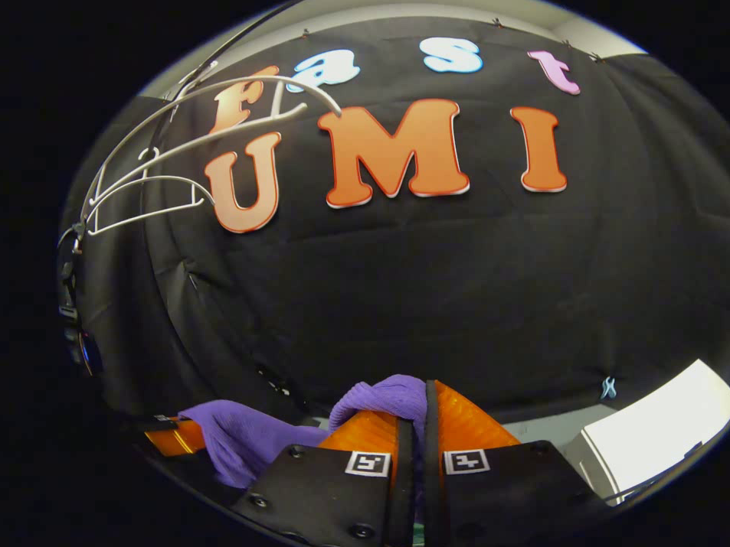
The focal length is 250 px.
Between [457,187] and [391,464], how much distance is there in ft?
2.015

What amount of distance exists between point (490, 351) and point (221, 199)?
40.41 inches

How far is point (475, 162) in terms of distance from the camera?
517mm

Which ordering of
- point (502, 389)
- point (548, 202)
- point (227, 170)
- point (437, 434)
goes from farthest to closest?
point (502, 389), point (227, 170), point (548, 202), point (437, 434)

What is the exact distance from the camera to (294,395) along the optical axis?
989 mm

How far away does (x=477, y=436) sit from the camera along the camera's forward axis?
6.9cm

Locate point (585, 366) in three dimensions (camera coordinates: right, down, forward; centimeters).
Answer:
(92.0, 46.3, 65.7)

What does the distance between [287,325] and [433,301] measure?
1.591 feet

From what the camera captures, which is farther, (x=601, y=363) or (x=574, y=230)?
(x=601, y=363)

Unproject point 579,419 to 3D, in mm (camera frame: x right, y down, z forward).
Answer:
(1030, 868, 654)

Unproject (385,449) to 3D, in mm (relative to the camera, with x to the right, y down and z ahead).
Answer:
(3, 76, 71)

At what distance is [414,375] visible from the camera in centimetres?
77.9

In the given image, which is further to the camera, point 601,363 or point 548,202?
point 601,363

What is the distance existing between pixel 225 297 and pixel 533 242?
1.052m

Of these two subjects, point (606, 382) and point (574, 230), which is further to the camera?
point (606, 382)

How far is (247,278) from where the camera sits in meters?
0.741

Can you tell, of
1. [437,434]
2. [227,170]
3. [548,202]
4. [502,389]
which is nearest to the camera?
[437,434]

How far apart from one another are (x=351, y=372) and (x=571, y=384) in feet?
3.244

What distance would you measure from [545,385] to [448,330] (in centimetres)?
60.2

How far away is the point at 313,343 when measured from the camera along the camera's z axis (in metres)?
0.790

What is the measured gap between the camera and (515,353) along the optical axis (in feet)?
2.226

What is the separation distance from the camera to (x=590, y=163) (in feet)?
1.451

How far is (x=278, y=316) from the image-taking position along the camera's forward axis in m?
0.773
